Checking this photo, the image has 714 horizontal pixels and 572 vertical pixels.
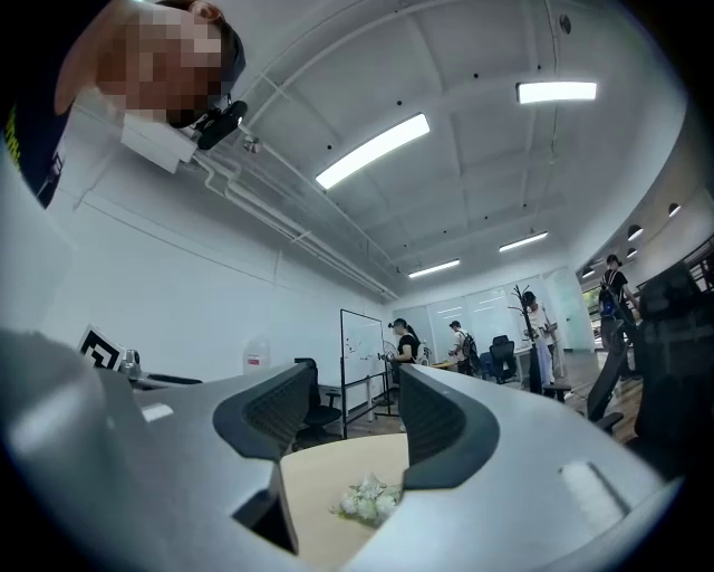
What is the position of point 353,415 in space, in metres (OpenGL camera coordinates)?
(-0.048, -2.376, -2.552)

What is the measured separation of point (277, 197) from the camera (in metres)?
2.391

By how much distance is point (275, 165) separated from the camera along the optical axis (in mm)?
2007

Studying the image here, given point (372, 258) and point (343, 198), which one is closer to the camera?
point (343, 198)

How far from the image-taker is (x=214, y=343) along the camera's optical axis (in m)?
1.383

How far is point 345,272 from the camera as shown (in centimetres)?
332.5

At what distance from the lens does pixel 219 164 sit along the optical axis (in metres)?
1.263

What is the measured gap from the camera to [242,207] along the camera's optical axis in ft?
5.438

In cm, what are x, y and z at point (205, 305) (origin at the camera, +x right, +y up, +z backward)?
(-157.1, -24.7, -141.4)

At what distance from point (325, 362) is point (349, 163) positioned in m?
2.743

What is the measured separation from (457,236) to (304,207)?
3461 millimetres

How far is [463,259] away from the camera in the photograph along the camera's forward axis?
4.310 meters

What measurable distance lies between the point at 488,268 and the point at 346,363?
4.397m

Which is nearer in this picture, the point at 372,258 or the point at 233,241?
the point at 233,241

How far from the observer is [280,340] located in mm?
2069

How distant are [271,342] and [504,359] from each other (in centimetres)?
394.1

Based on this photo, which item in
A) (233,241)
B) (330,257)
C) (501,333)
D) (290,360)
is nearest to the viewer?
(233,241)

